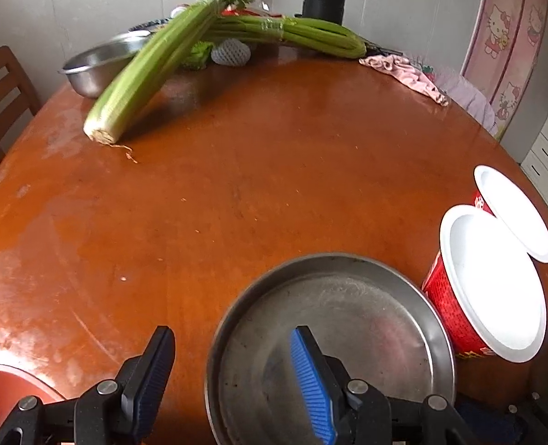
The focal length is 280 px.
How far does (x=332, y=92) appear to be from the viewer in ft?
1.248

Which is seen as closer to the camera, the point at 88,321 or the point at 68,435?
the point at 68,435

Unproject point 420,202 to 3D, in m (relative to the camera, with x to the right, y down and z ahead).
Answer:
(0.140, -0.023, 0.243)

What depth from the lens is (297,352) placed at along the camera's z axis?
10.5 cm

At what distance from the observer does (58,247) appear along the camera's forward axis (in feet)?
0.544

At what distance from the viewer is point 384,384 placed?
0.133 metres

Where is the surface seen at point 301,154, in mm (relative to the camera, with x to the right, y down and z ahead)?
(27, -64, 261)

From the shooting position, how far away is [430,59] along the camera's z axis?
3.194ft

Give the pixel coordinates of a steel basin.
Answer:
(96,64)

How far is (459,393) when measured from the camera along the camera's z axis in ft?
0.430

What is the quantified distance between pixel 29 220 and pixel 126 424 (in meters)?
0.223

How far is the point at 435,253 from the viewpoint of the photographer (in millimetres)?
205

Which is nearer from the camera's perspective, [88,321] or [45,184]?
[88,321]

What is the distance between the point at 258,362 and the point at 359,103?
0.365 metres

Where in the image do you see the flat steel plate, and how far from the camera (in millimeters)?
(375,337), 151 millimeters

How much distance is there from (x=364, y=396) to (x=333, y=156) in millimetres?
231

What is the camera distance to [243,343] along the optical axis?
13.7 centimetres

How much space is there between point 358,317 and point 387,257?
0.058 meters

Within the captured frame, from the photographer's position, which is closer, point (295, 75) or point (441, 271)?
point (441, 271)
